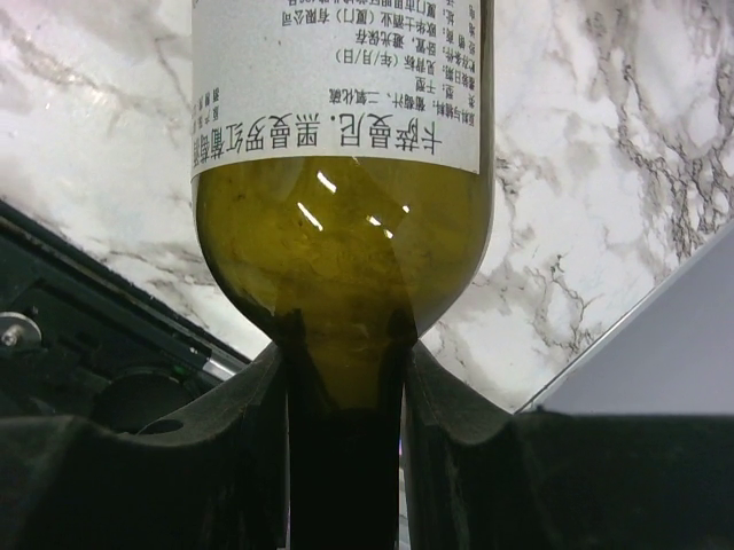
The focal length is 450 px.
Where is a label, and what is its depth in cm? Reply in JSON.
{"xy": [299, 77], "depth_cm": 8.0}
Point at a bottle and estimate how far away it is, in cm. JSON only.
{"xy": [342, 132], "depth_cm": 7.9}
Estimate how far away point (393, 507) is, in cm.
11.6
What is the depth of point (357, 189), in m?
0.082
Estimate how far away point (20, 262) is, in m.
0.258
